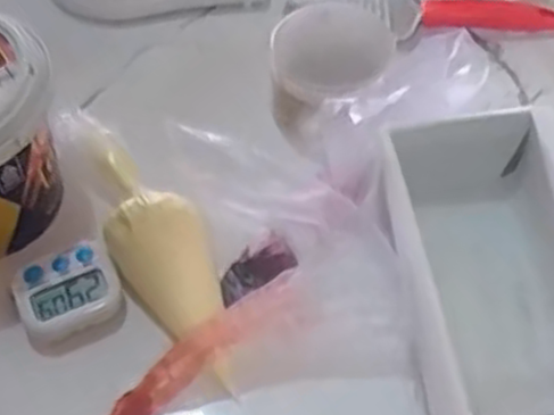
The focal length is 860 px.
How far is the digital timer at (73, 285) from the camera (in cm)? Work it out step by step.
Opposite edges: (17, 312), (115, 270)
Real span ≈ 6.8 cm
Span in pixels = √((115 - 17)² + (312 - 270)²) = 107 px
Depth = focal length · real span / span in pixels = 860 · 6.8 / 107 = 54.7 cm
